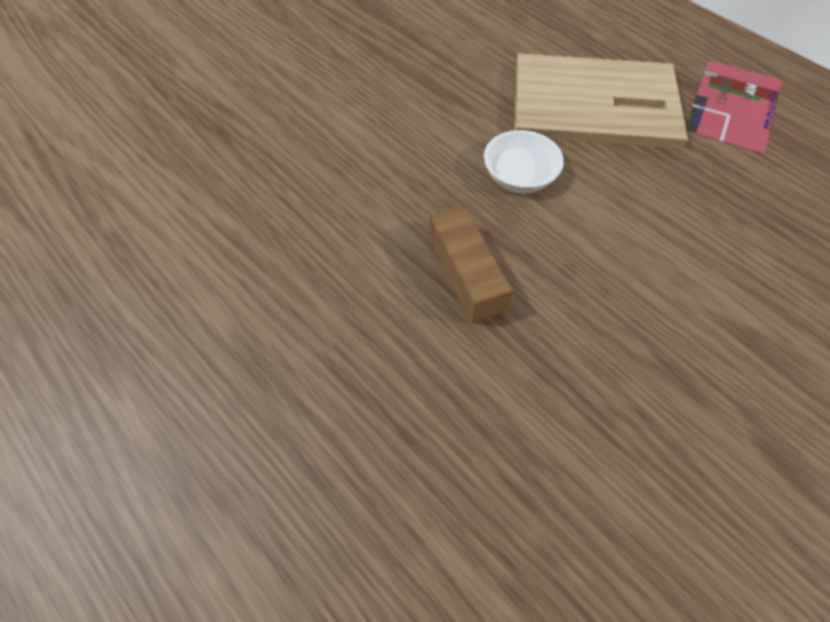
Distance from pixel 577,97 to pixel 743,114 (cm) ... 12.0
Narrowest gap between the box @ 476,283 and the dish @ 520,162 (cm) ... 3.8
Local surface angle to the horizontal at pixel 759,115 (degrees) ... 0
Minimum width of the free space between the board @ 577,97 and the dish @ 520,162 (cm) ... 0.9
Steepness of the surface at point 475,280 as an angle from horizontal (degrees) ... 0
